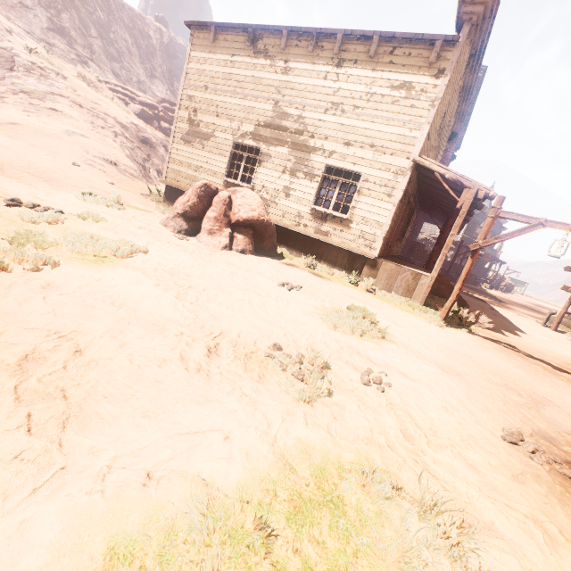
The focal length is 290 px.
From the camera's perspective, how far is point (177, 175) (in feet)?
41.2

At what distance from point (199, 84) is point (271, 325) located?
12.0 metres

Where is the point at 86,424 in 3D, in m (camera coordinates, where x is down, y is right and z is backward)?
(0.86, -1.23, -1.78)

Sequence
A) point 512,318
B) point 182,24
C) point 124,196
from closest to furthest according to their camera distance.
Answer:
point 124,196 → point 512,318 → point 182,24

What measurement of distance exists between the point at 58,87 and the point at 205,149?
63.1ft

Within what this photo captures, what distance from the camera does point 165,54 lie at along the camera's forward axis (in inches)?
2292

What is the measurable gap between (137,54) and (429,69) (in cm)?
6092

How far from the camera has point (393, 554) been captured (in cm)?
159

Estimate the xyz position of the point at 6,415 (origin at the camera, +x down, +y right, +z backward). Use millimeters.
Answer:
(741, -1591, -1629)

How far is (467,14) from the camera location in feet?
24.7

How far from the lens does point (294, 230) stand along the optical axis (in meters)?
10.3

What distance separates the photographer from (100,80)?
31.1 metres

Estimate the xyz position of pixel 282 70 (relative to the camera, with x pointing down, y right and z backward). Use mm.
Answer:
(-7565, -110, -10023)

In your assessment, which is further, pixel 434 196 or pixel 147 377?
pixel 434 196

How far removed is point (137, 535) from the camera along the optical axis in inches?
51.1

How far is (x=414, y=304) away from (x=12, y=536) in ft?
28.1

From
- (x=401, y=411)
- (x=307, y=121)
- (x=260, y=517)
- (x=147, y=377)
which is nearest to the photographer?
(x=260, y=517)

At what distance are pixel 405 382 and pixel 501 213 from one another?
5.53 m

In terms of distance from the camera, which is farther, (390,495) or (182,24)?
(182,24)

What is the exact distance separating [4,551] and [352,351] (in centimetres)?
357

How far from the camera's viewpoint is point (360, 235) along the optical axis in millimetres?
9422

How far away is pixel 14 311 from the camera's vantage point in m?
2.56
